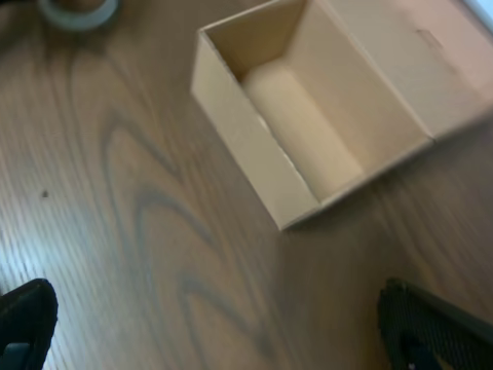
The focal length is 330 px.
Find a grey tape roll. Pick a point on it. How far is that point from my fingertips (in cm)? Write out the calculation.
Where the fingertips would meet: at (213, 306), depth ≈ 9.5 cm
Grey tape roll: at (71, 21), depth ≈ 39.4 cm
Ahead = object depth - fingertip depth = 39.4 - 9.5 = 29.9 cm
Right of the fingertips ≈ -16.9 cm
Down from the fingertips ≈ -22.8 cm
Distance = √(ahead² + right² + down²) = √(29.9² + (-16.9)² + (-22.8)²) = 41.2 cm
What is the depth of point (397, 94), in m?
0.305
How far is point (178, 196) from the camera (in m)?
0.354
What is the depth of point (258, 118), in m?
0.284
